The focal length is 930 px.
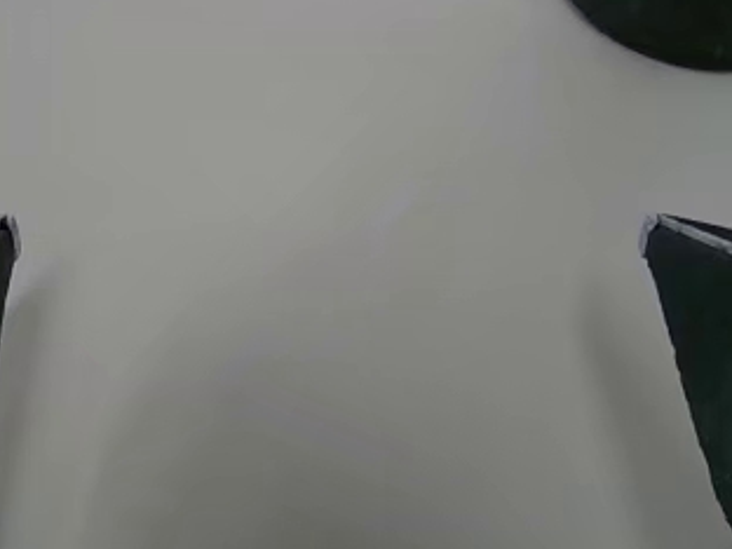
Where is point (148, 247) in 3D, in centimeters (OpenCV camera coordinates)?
(-2.9, -0.4, 12.3)

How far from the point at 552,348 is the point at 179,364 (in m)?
0.047

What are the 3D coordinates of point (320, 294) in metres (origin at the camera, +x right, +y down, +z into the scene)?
(-0.006, 0.002, 0.122)

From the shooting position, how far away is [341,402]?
0.370 ft

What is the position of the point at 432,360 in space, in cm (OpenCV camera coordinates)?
(0.8, 1.0, 11.8)

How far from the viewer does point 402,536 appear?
10.3 centimetres

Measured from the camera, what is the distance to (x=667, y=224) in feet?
0.344

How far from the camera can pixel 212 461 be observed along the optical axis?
4.15 inches

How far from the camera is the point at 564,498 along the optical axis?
10.7 centimetres

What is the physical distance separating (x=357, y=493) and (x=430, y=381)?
1.8cm

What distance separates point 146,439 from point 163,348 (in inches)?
0.49

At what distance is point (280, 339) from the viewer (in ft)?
0.385

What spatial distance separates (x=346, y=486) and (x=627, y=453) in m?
0.033

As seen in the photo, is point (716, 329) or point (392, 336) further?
point (392, 336)

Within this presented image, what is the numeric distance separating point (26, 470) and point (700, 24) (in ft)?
0.440

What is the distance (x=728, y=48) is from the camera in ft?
0.556

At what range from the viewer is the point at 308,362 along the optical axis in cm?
11.6

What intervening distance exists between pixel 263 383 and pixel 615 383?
4.3cm

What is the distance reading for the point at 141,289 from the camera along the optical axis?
0.119 m
